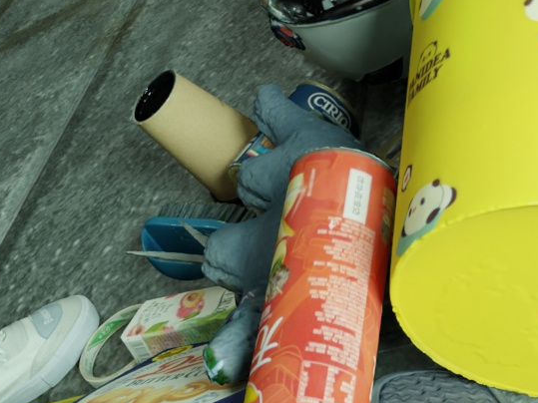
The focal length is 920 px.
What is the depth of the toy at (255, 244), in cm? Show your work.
Edge pixels: (342, 126), (214, 380)
Actual size parallel to the image plane ~ 20.9 cm
Size in pixels = sqrt((342 - 214)**2 + (380 - 126)**2) = 284 px
Distance = focal length * actual size / size in pixels = 920 * 20.9 / 284 = 67.7 cm
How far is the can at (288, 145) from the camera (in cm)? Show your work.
Edge pixels: (311, 106), (261, 211)
Actual size parallel to the image plane ~ 10.5 cm
Size in pixels = sqrt((311 - 261)**2 + (211 - 106)**2) = 116 px
Distance = focal length * actual size / size in pixels = 920 * 10.5 / 116 = 83.3 cm
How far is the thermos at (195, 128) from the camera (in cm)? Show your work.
Edge pixels: (136, 101), (237, 197)
Actual size parallel to the image plane ~ 13.4 cm
Size in pixels = sqrt((237 - 136)**2 + (197 - 101)**2) = 139 px
Distance = focal length * actual size / size in pixels = 920 * 13.4 / 139 = 88.7 cm
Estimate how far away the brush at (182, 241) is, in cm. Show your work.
Edge pixels: (152, 217), (255, 216)
Actual size parallel to the image plane ~ 9.4 cm
Size in pixels = sqrt((255 - 152)**2 + (217 - 216)**2) = 103 px
Distance = focal length * actual size / size in pixels = 920 * 9.4 / 103 = 84.0 cm
